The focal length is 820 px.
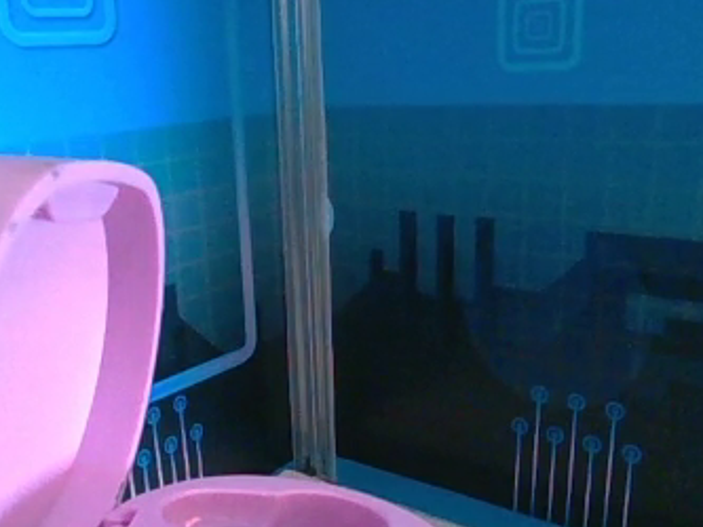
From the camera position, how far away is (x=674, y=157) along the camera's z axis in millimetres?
704

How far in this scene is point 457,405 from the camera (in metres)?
0.876

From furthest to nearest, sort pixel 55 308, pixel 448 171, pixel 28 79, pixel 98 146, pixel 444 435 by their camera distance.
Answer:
pixel 444 435
pixel 448 171
pixel 98 146
pixel 28 79
pixel 55 308

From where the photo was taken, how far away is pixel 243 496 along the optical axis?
90mm

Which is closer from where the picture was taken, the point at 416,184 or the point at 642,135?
the point at 642,135

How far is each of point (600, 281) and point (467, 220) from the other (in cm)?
13.9

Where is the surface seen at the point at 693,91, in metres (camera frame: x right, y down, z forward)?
(0.268, -0.134, 0.686)

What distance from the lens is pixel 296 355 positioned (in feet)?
3.115

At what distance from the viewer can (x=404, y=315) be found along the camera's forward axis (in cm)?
89.1

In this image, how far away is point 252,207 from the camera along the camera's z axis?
34.50 inches

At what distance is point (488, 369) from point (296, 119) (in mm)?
329

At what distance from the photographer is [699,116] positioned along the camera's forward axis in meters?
0.688

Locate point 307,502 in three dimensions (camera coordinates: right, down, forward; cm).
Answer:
(-0.5, 2.7, 9.1)

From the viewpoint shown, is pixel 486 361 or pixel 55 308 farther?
pixel 486 361

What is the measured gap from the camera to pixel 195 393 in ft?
2.743

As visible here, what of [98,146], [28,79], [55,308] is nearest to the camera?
[55,308]

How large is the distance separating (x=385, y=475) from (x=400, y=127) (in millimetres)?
393

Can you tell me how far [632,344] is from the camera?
75.4 cm

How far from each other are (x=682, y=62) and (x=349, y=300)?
0.409 meters

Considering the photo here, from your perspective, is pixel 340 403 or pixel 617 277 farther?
pixel 340 403

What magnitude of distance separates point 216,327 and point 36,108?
29.8 centimetres

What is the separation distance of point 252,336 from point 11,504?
82.9 cm

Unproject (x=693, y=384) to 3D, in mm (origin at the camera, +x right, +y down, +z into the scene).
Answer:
(293, 106, 732)
